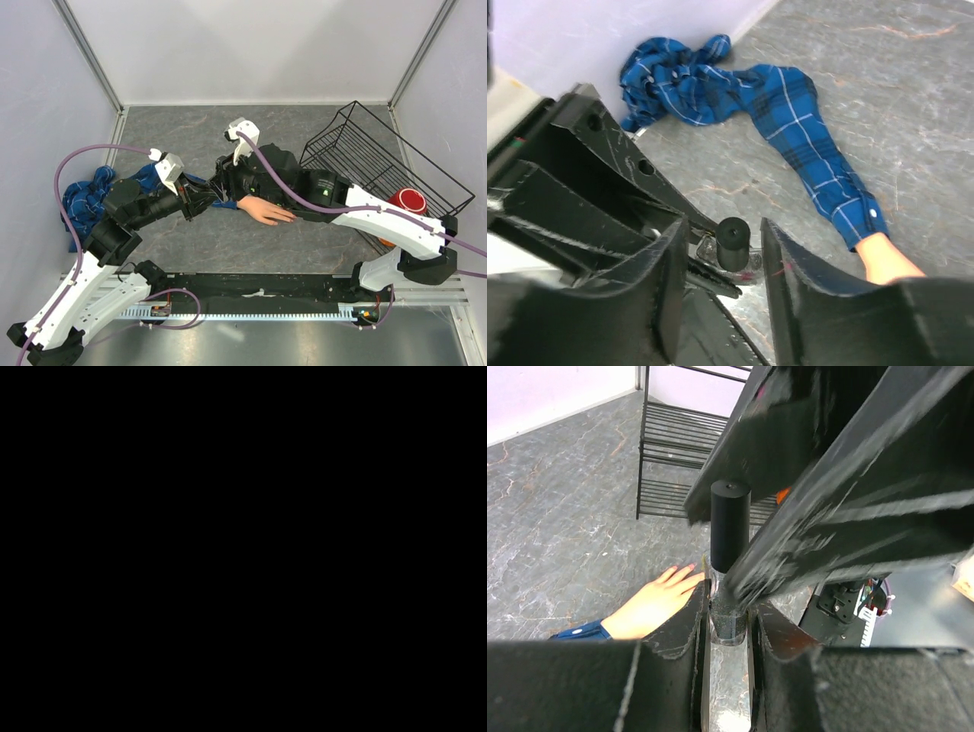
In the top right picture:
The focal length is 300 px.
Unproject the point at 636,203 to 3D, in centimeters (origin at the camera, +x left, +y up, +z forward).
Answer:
(5.2, -1.1, 16.6)

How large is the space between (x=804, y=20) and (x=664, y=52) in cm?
31.2

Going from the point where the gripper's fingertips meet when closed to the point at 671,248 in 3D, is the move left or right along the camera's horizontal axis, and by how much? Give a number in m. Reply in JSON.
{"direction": "left", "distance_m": 0.019}

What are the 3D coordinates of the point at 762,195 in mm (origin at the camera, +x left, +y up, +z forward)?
(-59, -20, 537)

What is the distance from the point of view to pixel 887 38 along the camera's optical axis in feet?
1.872

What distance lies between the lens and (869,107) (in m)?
0.534

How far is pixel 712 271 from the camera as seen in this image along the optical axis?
0.518 ft

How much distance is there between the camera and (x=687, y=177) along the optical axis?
599 mm

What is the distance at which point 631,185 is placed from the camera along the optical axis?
150 millimetres

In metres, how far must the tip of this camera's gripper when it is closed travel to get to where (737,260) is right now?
0.022

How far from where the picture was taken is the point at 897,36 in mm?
566

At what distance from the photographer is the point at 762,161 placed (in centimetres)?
56.0

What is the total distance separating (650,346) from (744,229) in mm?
66

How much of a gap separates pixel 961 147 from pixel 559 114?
55.4 cm

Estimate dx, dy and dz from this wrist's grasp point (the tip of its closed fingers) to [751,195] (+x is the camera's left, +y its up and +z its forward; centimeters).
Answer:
(-4.2, -0.1, 39.4)

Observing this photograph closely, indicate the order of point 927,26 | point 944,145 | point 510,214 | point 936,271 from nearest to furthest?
1. point 510,214
2. point 936,271
3. point 944,145
4. point 927,26

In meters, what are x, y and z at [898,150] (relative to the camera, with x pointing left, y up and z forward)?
(-0.282, 0.055, 0.492)

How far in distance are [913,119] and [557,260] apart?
554 mm

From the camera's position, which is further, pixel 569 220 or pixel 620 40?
pixel 620 40

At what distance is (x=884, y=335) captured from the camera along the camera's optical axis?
32mm

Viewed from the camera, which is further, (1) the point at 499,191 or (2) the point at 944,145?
(2) the point at 944,145

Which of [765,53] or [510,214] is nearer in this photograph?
[510,214]

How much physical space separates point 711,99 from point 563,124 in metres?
0.513

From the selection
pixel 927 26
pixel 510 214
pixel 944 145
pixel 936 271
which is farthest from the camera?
pixel 927 26

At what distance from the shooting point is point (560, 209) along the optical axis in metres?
0.122

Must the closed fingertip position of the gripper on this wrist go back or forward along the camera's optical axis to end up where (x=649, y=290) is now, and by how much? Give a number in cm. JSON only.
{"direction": "back", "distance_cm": 8.2}

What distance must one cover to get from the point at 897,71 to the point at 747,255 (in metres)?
0.559
